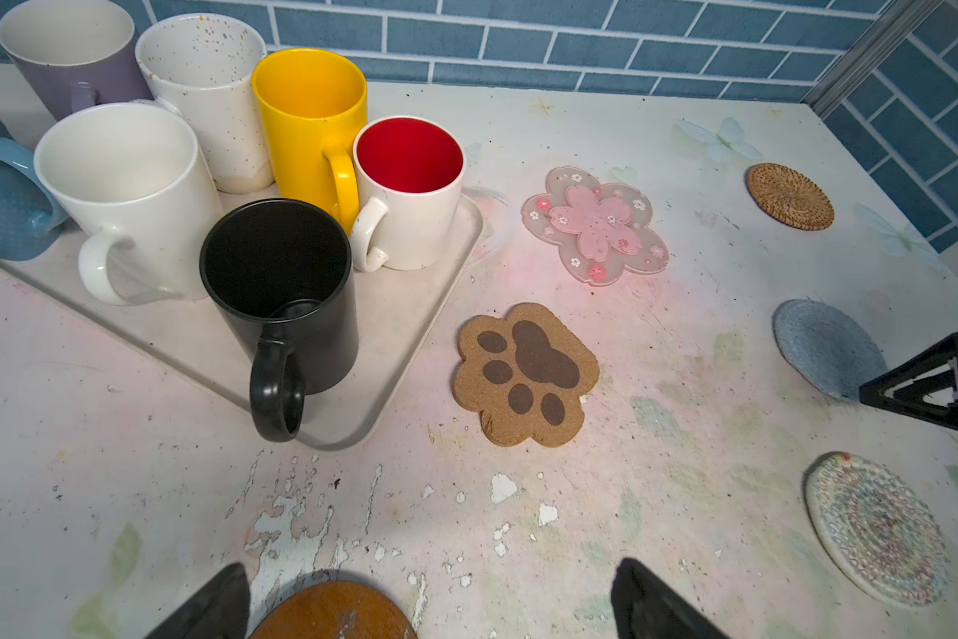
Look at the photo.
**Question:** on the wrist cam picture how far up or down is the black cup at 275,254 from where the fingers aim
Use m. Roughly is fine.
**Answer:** up: 0.03

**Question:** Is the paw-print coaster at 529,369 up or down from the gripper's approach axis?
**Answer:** down

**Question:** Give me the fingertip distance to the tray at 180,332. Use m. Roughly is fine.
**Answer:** 0.28

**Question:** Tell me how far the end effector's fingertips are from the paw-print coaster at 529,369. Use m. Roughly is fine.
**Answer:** 0.23

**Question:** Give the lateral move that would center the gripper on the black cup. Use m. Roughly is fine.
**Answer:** left: 0.11

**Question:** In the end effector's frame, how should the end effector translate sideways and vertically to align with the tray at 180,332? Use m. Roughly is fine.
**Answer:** left: 0.19; down: 0.03

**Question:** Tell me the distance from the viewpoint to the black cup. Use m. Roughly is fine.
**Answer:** 0.25

